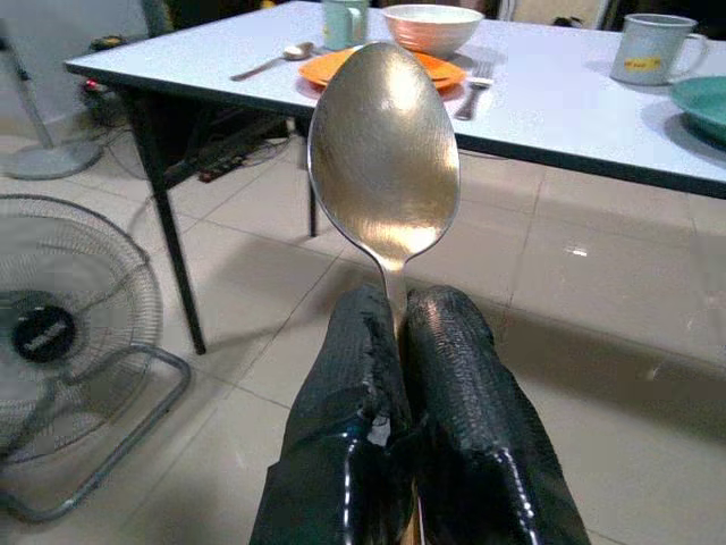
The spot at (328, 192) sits 113 mm from the camera.
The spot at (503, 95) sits 566 mm from the camera.
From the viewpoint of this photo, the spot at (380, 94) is 116 mm away.
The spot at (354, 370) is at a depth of 64 mm.
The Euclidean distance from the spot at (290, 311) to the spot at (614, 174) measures 879 mm.
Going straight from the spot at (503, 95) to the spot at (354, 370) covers 577 mm.
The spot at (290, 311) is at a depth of 1179 mm.
